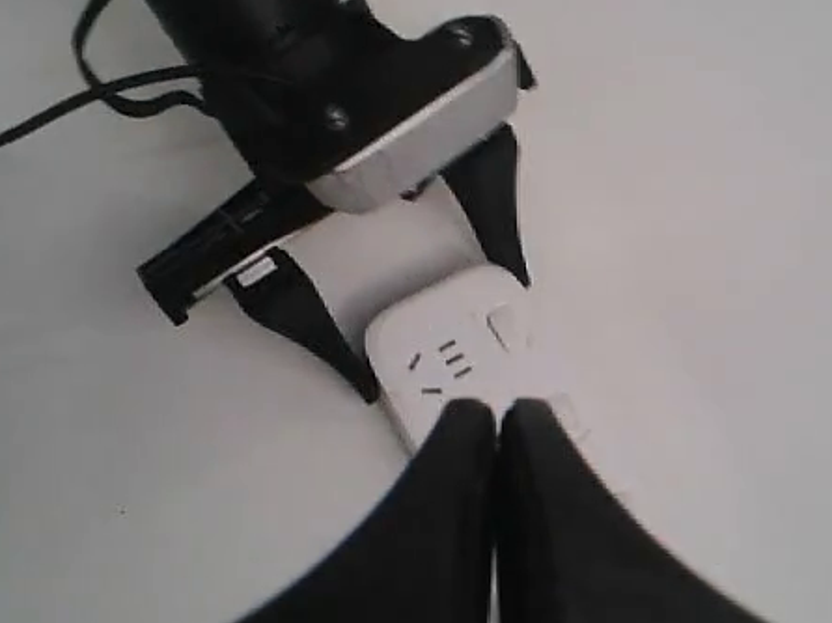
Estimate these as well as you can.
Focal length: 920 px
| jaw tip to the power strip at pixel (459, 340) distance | 23.6 centimeters |
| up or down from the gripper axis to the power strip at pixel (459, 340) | down |
